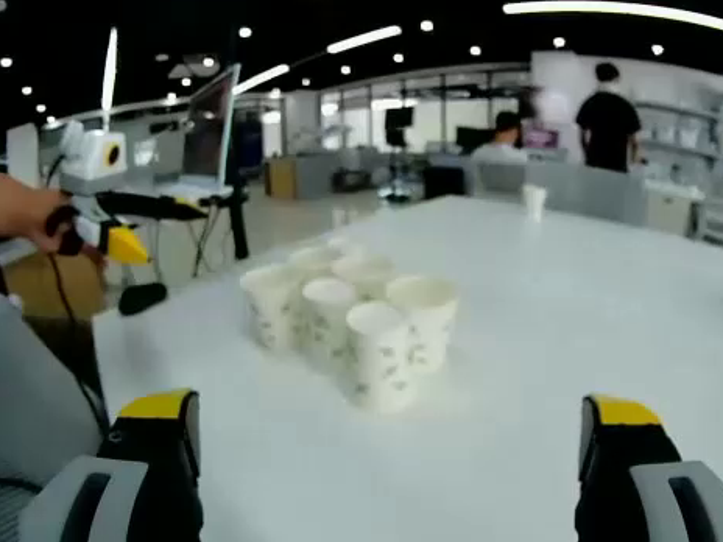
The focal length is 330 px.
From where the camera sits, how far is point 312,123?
5.35 m

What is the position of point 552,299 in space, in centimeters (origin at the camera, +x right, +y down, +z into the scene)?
(28.1, 4.6, 42.8)

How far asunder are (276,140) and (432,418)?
231.66 inches

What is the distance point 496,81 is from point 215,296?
18.361ft

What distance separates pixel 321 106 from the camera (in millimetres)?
5344

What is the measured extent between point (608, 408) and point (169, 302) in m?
0.57

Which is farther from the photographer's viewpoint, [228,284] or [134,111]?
[134,111]

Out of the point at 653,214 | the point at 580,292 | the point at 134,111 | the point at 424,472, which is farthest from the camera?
the point at 134,111

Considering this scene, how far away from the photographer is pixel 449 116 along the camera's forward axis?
5069mm

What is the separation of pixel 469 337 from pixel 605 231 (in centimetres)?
69.0

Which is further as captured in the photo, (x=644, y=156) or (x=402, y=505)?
(x=644, y=156)

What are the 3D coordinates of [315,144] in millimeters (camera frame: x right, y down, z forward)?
(-819, -2181, 5355)

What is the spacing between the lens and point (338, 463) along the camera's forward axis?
223mm

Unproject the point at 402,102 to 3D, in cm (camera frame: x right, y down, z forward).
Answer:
(68.8, -294.8, 517.3)

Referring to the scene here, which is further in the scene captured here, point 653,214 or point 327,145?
point 327,145

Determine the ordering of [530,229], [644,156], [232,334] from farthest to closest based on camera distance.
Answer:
[644,156]
[530,229]
[232,334]

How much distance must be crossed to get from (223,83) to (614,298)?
0.81 metres

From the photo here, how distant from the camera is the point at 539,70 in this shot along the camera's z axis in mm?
3614

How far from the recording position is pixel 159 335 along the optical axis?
39.2cm

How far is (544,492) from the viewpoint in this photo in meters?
0.17

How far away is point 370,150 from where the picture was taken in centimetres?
528.5

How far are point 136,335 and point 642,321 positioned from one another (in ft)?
2.37

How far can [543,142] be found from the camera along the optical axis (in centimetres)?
248.2
